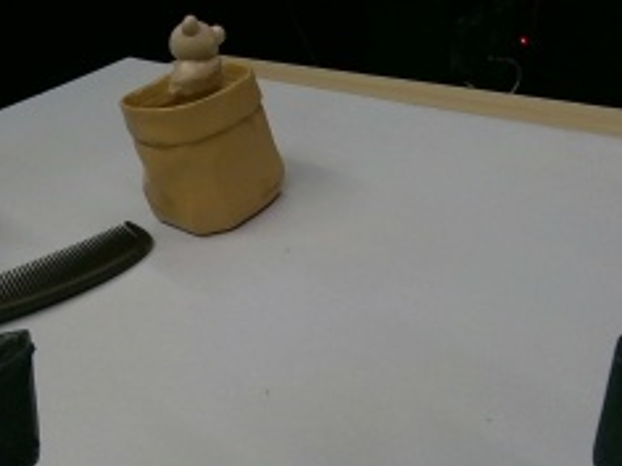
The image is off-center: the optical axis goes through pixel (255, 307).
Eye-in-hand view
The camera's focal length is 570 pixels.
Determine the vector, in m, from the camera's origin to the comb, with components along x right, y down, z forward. (-0.103, -0.019, 0.316)
